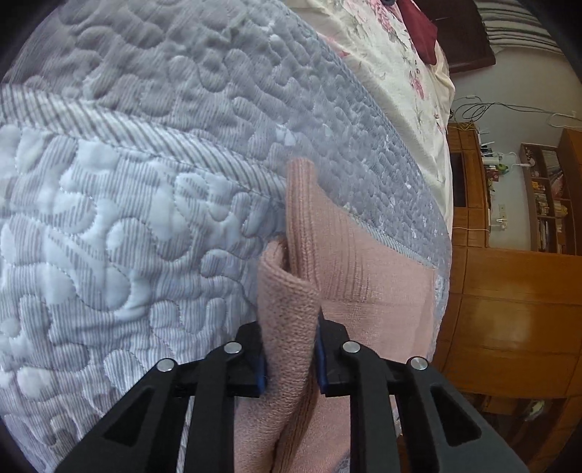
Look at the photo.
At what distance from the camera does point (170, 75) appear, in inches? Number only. 2.9
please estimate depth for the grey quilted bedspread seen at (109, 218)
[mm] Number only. 65
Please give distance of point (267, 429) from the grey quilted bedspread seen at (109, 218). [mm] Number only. 110
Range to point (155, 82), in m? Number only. 0.068
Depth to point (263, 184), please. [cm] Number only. 12.9
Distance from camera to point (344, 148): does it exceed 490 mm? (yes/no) No.
